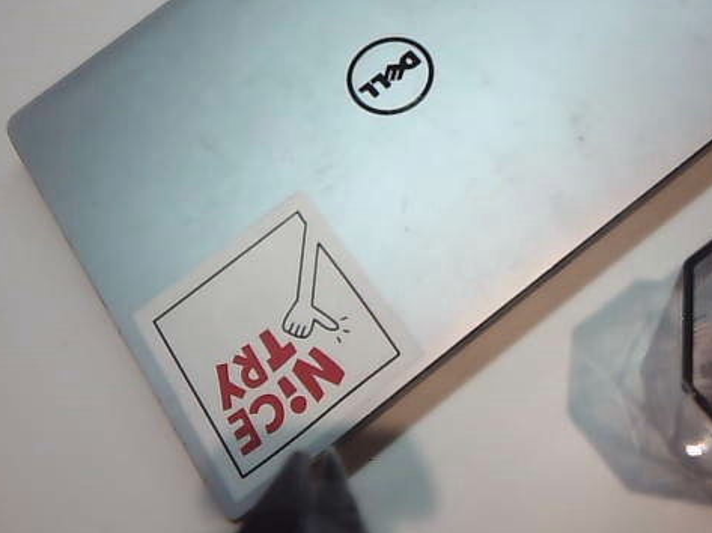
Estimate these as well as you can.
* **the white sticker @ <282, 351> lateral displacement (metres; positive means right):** -0.03
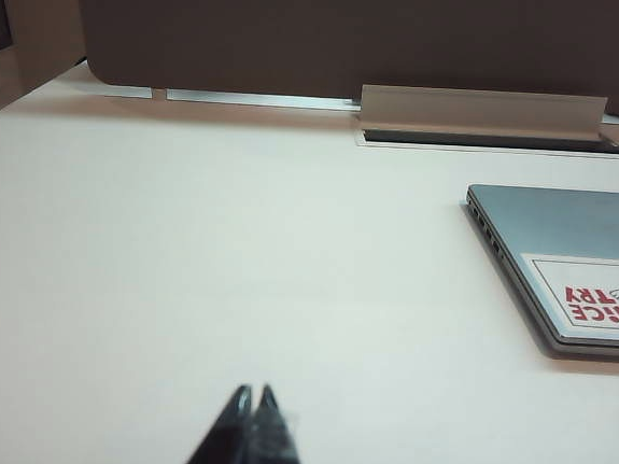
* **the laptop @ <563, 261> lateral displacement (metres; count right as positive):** 0.22
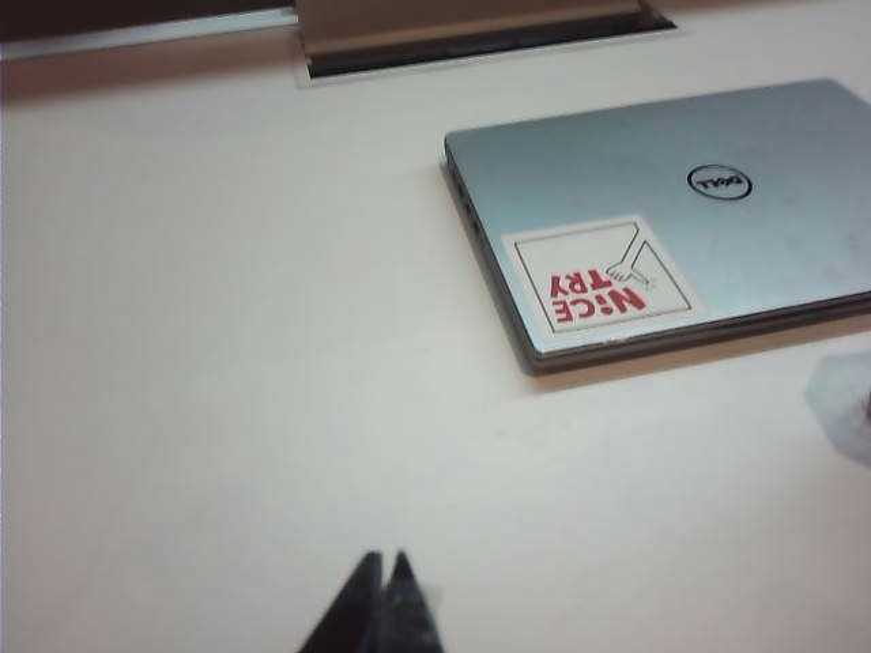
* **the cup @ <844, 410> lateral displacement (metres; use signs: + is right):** 0.20
